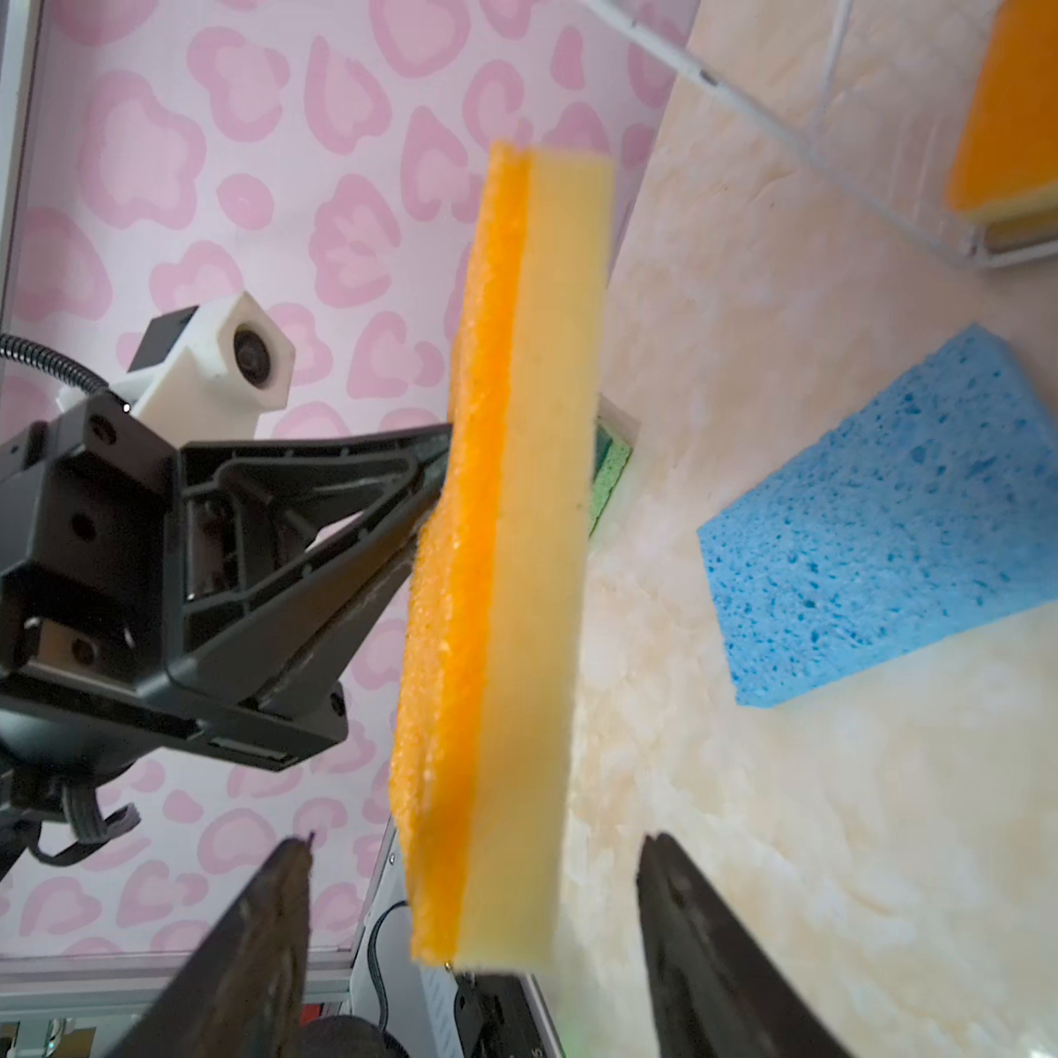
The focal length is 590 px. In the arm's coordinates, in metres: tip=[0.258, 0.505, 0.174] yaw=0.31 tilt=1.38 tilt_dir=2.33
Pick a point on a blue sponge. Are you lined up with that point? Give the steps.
Blue sponge: at (936, 519)
Where the gripper would land if it went straight down: (1057, 904)
Offset right in the picture ≈ 0.023 m (as if seen from straight overhead; perspective puts the point's pixel left of the landing spot)
Offset up in the picture ≈ 0.091 m
Picture right, in the arm's axes = (cos(yaw), sin(yaw)) = (cos(0.31), sin(0.31)) = (0.952, 0.305)
Picture up, in the arm's axes = (-sin(yaw), cos(yaw)) = (-0.305, 0.952)
Move = offset right × picture right + offset up × picture up = 0.023 × (0.952, 0.305) + 0.091 × (-0.305, 0.952) = (-0.006, 0.094) m
Goal = tip + move = (0.258, 0.505) + (-0.006, 0.094) = (0.252, 0.599) m
Distance to move = √((-0.006)² + 0.094²) = 0.094 m
Lined up (within 0.02 m)? 0.094 ≥ 0.02, so no
